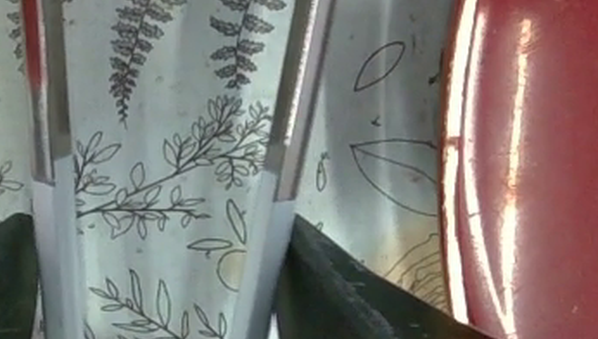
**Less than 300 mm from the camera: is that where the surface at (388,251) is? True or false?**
true

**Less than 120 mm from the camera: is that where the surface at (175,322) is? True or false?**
false

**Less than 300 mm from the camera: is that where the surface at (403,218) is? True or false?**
true

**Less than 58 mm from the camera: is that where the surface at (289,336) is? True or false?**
false

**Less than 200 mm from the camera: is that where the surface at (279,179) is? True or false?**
true

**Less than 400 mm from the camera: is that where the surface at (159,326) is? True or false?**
true

